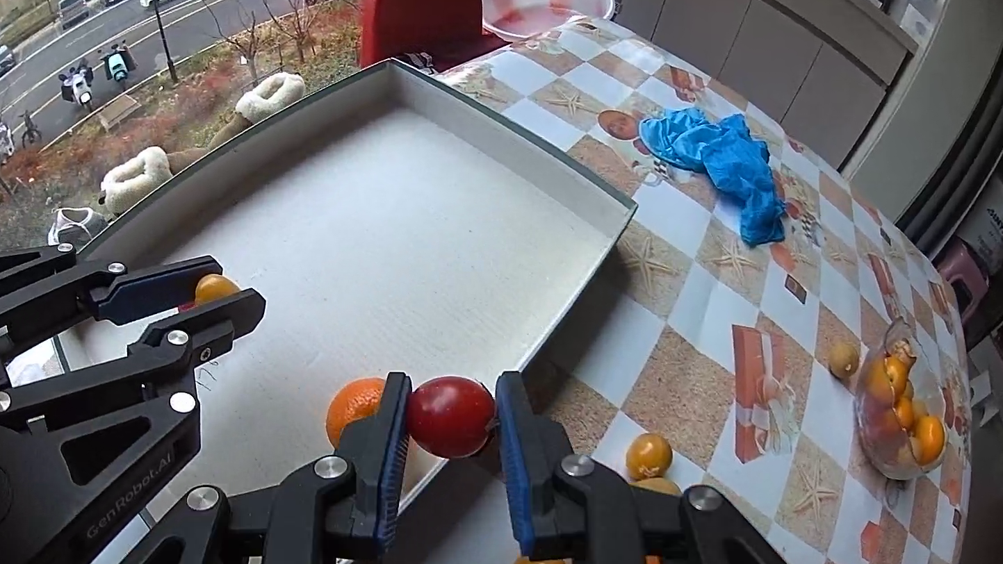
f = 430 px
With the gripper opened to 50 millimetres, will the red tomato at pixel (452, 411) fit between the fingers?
Yes
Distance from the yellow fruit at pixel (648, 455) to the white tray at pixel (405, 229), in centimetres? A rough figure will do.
Roughly 18 centimetres
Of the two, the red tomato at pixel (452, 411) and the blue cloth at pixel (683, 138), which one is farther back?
The blue cloth
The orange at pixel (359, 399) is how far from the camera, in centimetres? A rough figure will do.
Roughly 16 centimetres
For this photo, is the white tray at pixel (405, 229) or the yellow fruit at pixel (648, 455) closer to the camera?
The yellow fruit
